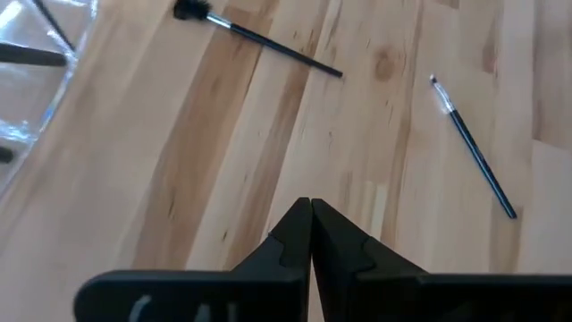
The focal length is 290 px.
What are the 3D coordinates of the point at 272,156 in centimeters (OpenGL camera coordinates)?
(-1.2, 0.5, -22.3)

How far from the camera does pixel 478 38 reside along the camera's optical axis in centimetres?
29.3

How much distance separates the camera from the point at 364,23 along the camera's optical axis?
0.898ft

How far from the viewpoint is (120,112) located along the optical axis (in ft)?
0.702

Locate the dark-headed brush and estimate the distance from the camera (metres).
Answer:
[259, 40], 0.246 metres

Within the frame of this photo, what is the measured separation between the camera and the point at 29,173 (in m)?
0.193

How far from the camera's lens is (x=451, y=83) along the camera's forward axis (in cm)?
27.1

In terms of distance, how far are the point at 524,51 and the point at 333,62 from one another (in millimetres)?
212

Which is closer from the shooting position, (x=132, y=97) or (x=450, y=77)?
(x=132, y=97)

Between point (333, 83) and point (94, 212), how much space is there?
0.206 m

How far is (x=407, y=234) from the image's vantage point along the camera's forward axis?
224mm

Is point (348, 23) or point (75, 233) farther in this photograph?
point (348, 23)

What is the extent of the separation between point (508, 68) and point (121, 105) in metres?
0.359

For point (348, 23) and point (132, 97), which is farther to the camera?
point (348, 23)

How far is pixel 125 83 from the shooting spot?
22.0 centimetres

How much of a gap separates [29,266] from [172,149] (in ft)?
0.368

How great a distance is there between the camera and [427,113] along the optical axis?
10.16 inches

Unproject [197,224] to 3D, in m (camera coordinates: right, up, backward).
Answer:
(-0.063, -0.042, -0.202)
